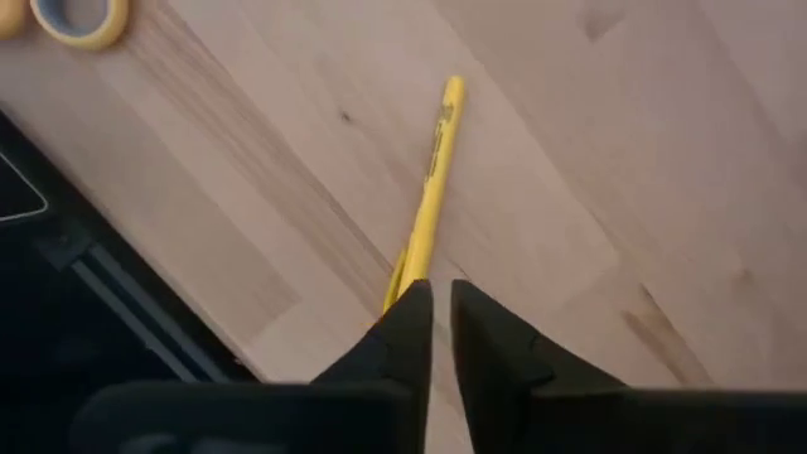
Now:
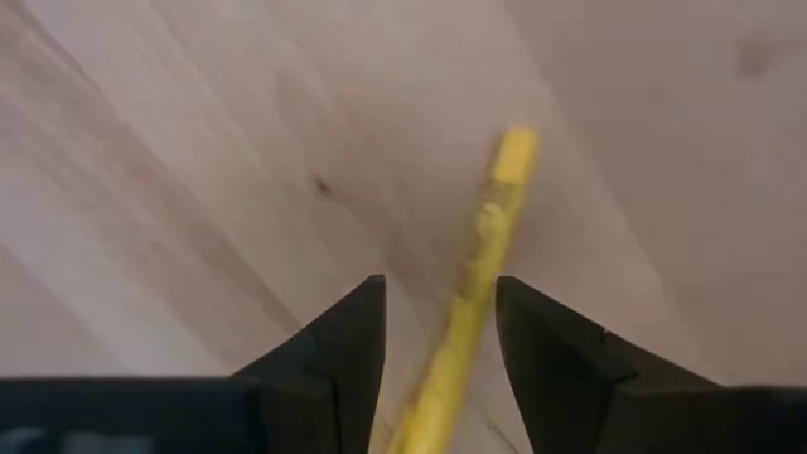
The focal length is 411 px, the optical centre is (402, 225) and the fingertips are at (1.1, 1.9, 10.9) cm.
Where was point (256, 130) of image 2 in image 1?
[309, 88]
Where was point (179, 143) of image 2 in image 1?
[268, 97]
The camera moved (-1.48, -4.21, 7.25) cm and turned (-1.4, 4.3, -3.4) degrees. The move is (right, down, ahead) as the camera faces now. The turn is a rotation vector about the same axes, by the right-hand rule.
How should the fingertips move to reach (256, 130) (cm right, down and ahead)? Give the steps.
Same point in image 1: (309, 88)
Lens distortion: small
Without the rotation = (309, 88) rotated by (1.4, -4.3, 3.4) degrees = (284, 68)
Shift in y = 68 - 130 = -62 px
Pixels from centre = 68 - 225 = -157 px
Depth = (focal length * move down - pixels from centre * move ahead) / shift = (411 * (-4.21) - (-157) * 7.25) / (-62) = (-1730.31 - (-1138.25)) / (-62) = -592.06 / (-62) = 9.5 cm
Right of the camera = (x - centre x) * depth / focal length = (256 - 402) * 9.5 / 411 = -3.4 cm
Down from the camera = (y - centre y) * depth / focal length = (130 - 225) * 9.5 / 411 = -2.2 cm
From the fingertips = (right, down, depth) - fingertips = (-3.4, -2.2, 9.5) - (1.1, 1.9, 10.9) = (-4.5, -4.1, -1.4) cm
Between the fingers? no
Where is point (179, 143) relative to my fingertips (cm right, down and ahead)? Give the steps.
Same point in image 1: (268, 97)
Lens distortion: small
Without the rotation = (268, 97) rotated by (1.4, -4.3, 3.4) degrees = (240, 73)
Shift in y = 73 - 143 = -70 px
Pixels from centre = 73 - 225 = -152 px
Depth = (focal length * move down - pixels from centre * move ahead) / shift = (411 * (-4.21) - (-152) * 7.25) / (-70) = (-1730.31 - (-1102)) / (-70) = -628.31 / (-70) = 9.0 cm
Right of the camera = (x - centre x) * depth / focal length = (179 - 402) * 9.0 / 411 = -4.9 cm
Down from the camera = (y - centre y) * depth / focal length = (143 - 225) * 9.0 / 411 = -1.8 cm
From the fingertips = (right, down, depth) - fingertips = (-4.9, -1.8, 9.0) - (1.1, 1.9, 10.9) = (-6.0, -3.7, -1.9) cm
Between the fingers? no
